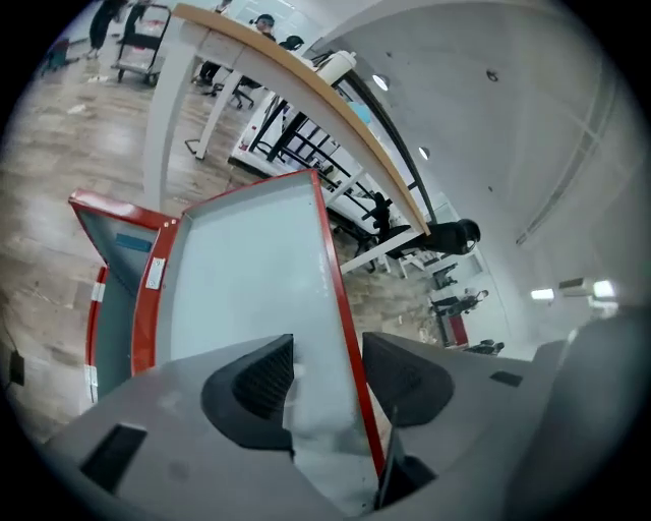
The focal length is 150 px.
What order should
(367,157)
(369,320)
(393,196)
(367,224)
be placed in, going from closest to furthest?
(367,157)
(393,196)
(369,320)
(367,224)

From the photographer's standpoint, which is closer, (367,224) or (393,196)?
(393,196)

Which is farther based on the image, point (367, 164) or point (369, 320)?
point (369, 320)

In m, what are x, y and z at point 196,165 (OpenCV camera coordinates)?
(-0.828, -0.599, 0.699)

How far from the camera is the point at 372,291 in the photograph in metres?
1.598

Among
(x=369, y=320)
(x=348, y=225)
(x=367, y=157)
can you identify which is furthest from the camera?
(x=348, y=225)

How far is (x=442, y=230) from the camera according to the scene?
888 mm

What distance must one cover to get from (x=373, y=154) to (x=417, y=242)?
94.8 centimetres

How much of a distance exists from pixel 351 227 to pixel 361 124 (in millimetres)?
1601

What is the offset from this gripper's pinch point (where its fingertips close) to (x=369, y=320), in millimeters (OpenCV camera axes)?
(369, 493, 1224)

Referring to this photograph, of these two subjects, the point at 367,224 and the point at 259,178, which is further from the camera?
the point at 367,224

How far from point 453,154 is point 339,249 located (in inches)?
202.92

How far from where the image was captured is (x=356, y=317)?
3.960 feet

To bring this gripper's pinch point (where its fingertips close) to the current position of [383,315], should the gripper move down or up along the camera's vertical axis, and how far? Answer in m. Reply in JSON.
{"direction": "down", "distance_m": 0.552}

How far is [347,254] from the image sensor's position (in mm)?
1532

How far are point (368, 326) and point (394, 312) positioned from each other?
0.696 metres

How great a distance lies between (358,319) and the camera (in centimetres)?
121.8

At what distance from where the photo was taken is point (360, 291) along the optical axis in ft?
4.648

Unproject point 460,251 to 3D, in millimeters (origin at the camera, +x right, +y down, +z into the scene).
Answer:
(976, -64, 938)

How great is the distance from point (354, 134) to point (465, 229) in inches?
39.50

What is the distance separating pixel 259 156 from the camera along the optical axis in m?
1.033

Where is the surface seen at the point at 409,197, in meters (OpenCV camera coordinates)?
(0.311, -0.241, 0.529)

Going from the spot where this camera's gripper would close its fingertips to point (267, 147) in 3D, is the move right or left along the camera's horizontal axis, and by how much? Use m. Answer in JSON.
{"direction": "left", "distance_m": 0.558}

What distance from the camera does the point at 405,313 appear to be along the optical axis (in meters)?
2.093

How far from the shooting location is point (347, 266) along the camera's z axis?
3.766 feet

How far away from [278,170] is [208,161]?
0.545m

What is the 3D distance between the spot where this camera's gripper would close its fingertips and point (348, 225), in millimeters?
1805
